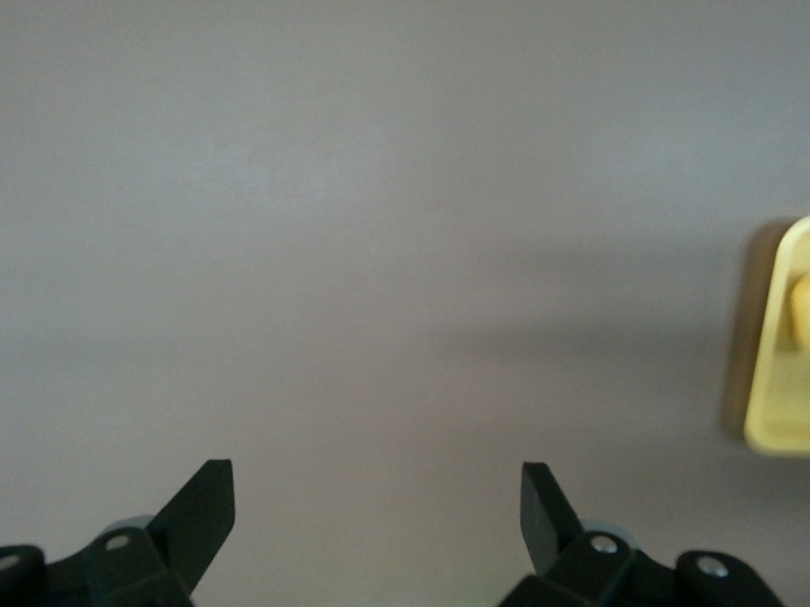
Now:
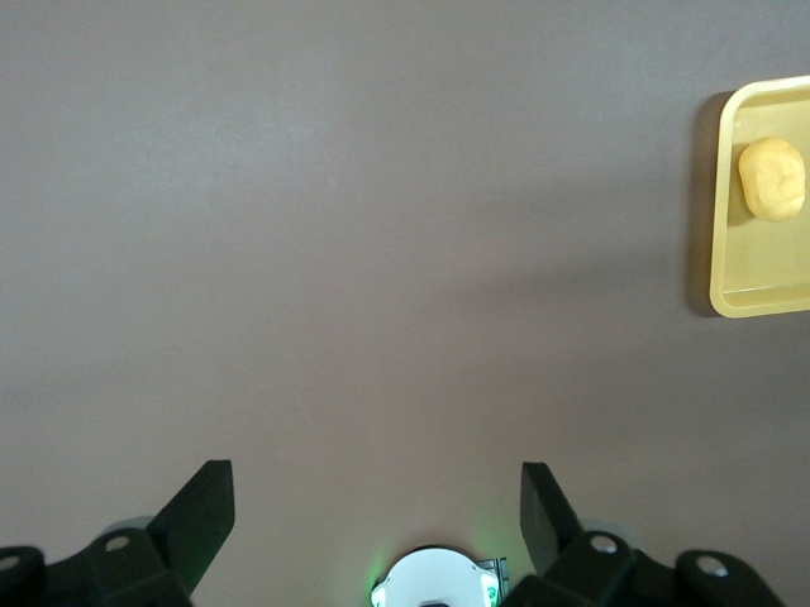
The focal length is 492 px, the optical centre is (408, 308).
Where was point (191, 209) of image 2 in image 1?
[225, 251]
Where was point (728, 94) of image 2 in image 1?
[791, 219]
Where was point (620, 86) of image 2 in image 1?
[679, 196]
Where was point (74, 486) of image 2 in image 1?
[50, 511]
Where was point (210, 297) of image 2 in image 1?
[228, 342]
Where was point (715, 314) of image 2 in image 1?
[750, 441]
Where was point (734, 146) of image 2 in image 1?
[791, 272]
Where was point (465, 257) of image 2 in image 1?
[494, 342]
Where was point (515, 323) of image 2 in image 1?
[537, 417]
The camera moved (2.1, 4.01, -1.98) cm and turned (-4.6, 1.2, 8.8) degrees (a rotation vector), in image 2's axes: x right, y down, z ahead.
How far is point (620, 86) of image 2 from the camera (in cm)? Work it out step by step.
Match in image 1: (679, 196)
Lens distortion: small
Corrected for the turn = (679, 196) rotated by (4.6, -1.2, -8.8) degrees = (649, 115)
Parallax in x = 649 - 620 = 29 px
Pixels from centre = 649 - 408 = 241 px
Depth = (focal length · move right - pixels from centre · move ahead) / parallax = (492 · 2.1 - 241 · (-1.98)) / 29 = (1033.2 - (-477.18)) / 29 = 1510.38 / 29 = 52.1 cm
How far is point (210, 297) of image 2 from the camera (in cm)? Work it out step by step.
Match in image 1: (228, 342)
Lens distortion: small
Corrected for the turn = (228, 342) rotated by (4.6, -1.2, -8.8) degrees = (221, 331)
Parallax in y = 331 - 297 = 34 px
Pixels from centre = 331 - 308 = 23 px
Depth = (focal length · move down - pixels from centre · move ahead) / parallax = (492 · 4.01 - 23 · (-1.98)) / 34 = (1972.92 - (-45.54)) / 34 = 2018.46 / 34 = 59.4 cm
